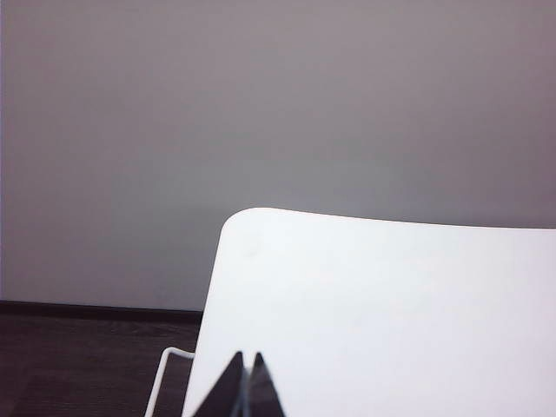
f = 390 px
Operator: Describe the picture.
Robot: A bare white table with rounded corners stands on a dark floor in front of a plain grey wall, with the dark tips of a gripper at the bottom edge.
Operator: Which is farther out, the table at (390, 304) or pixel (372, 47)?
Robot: pixel (372, 47)
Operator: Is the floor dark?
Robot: Yes, the floor is dark.
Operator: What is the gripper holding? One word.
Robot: Nothing
